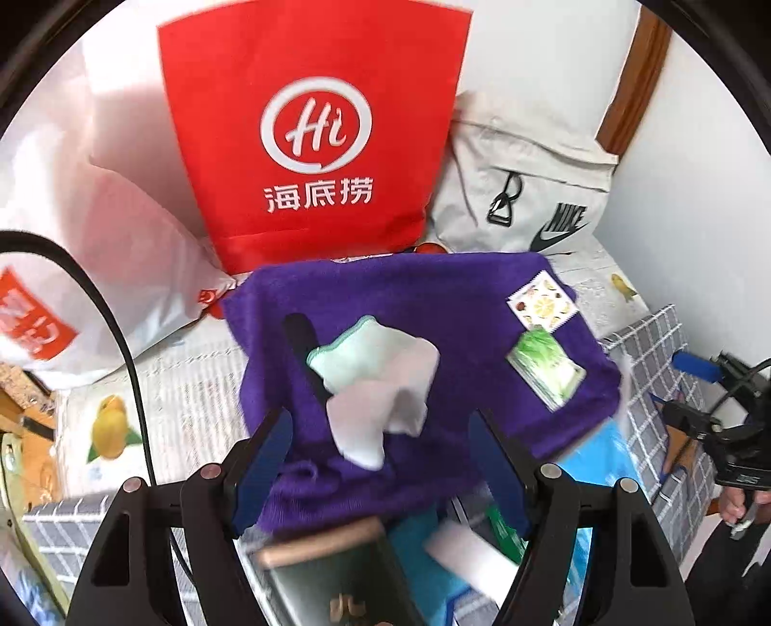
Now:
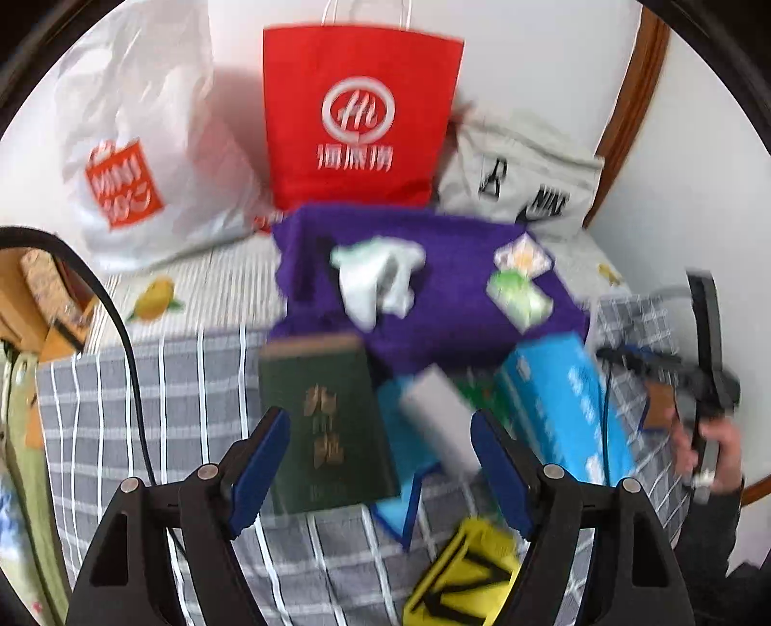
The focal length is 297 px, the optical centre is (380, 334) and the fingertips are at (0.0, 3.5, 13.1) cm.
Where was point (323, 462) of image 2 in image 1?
out of view
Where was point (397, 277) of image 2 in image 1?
[406, 398]
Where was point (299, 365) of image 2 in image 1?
[309, 569]
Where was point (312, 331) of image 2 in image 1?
[311, 509]
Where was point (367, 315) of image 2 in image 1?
[373, 457]
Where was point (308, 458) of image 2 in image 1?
out of view
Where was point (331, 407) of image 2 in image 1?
[359, 612]
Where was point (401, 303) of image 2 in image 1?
[414, 424]
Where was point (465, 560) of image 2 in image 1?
out of view
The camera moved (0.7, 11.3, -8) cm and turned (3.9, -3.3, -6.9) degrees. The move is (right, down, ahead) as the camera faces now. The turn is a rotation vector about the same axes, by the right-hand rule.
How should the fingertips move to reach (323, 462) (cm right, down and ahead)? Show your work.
Match in image 1: out of view, so can't triangulate
Depth by eye ≈ 16.4 cm
Right of the camera ≈ -3.4 cm
Down from the camera ≈ 7.6 cm
Offset = (right, down, depth) - fingertips = (-3.4, 7.6, 16.4) - (0.0, 3.5, 13.1) = (-3.4, 4.1, 3.3) cm
Between the fingers? no
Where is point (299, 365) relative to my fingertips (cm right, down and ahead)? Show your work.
Match in image 1: (309, 569)
Lens distortion: too large to triangulate
Depth by eye ≈ 19.7 cm
Right of the camera = (x - centre x) × depth / focal length = (299 - 380) × 19.7 / 297 = -5.4 cm
Down from the camera = (y - centre y) × depth / focal length = (365 - 334) × 19.7 / 297 = 2.1 cm
Offset = (right, down, depth) - fingertips = (-5.4, 2.1, 19.7) - (0.0, 3.5, 13.1) = (-5.4, -1.4, 6.6) cm
Between the fingers? no
